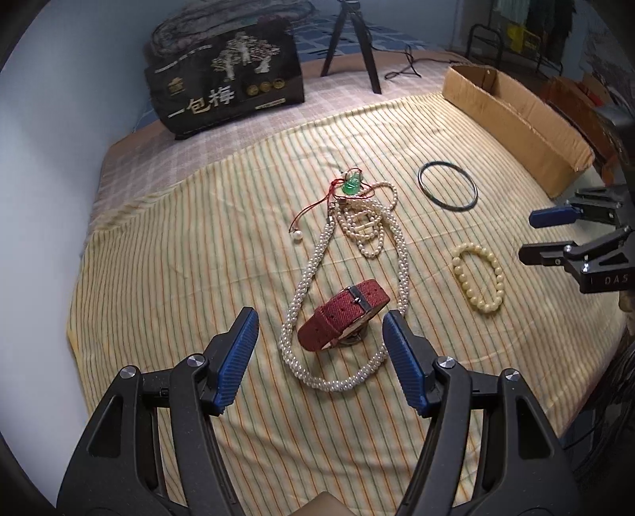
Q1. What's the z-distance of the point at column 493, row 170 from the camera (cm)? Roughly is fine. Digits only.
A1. 24

